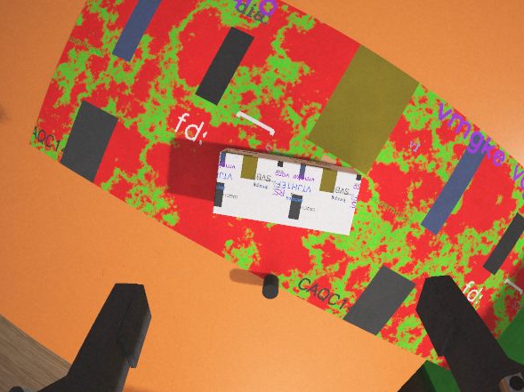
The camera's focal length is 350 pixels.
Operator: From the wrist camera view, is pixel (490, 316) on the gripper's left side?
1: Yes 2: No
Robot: 2: No
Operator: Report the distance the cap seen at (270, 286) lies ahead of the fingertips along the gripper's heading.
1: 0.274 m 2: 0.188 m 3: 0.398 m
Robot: 2: 0.188 m
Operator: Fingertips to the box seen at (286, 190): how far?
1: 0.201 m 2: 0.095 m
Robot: 1: 0.201 m
